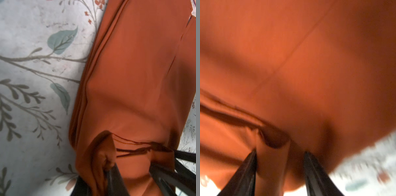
If I want the fingers aimed exactly at the skirt at <282, 51>, how do I shift them without going forward? (in cm) -> left 0.1, up 8.0
Along the gripper's forward direction, how far do the fingertips have left to the skirt at <282, 51>? (in cm) Number only. -> 2.0
